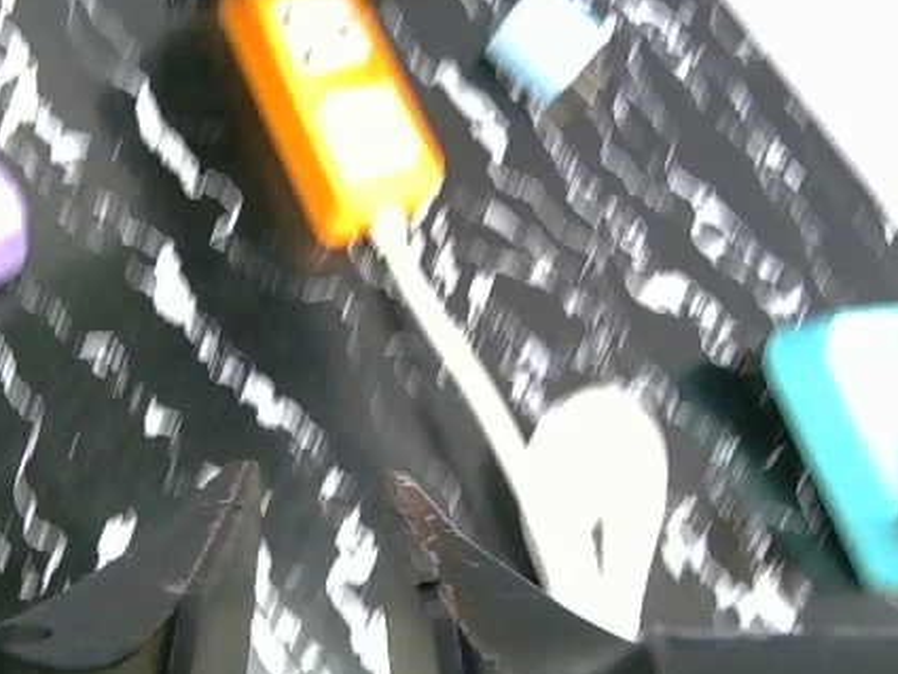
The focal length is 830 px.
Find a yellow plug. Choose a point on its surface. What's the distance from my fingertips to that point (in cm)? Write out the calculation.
Where the fingertips would meet: at (318, 497), depth ≈ 14.9 cm
Yellow plug: at (356, 147), depth ≈ 33.2 cm
Forward = object depth − fingertip depth = 33.2 − 14.9 = 18.3 cm
Right of the fingertips ≈ 1.3 cm
Down from the fingertips ≈ -11.7 cm
Distance = √(forward² + right² + down²) = √(18.3² + 1.3² + (-11.7)²) = 21.8 cm
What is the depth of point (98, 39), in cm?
34.6
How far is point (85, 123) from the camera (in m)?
0.333
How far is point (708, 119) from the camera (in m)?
0.450
